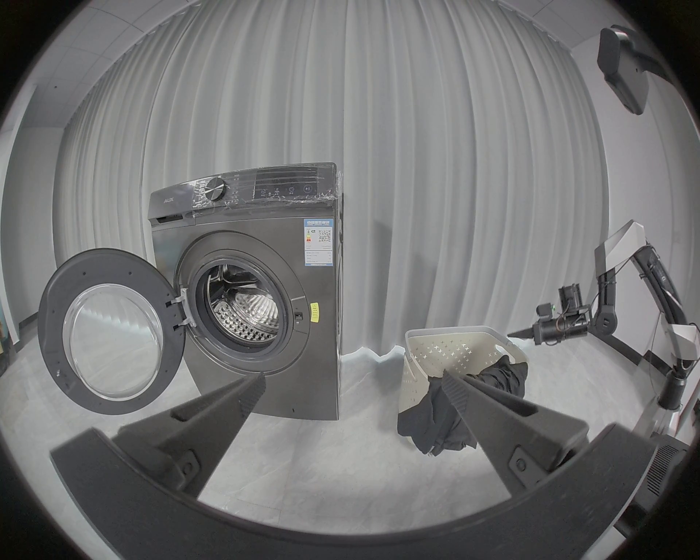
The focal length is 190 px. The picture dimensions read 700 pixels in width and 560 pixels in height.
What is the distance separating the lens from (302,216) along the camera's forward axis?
0.419 metres

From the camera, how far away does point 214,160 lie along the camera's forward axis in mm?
785

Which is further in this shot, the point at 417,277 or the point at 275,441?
the point at 417,277

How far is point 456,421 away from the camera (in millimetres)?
399

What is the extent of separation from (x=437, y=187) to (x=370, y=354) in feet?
3.160

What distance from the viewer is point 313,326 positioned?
1.643ft

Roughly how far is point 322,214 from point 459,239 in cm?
75.2

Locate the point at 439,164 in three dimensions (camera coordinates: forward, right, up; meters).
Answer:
(0.738, 0.408, 0.525)

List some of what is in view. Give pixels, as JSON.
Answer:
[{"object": "curved dark bar", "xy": [351, 548]}, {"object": "round screw", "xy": [519, 463]}]

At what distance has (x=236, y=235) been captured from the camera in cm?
43.4

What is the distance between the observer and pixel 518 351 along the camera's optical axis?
0.481 m

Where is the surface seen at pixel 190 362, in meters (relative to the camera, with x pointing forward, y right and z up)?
(0.552, -0.606, -0.317)

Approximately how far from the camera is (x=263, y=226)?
424mm

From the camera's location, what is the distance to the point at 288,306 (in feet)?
1.622

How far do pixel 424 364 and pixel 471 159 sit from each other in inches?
38.07

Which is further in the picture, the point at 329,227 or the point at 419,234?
the point at 419,234

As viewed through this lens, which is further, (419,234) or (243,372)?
(419,234)

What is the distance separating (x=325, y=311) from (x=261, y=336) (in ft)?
1.121
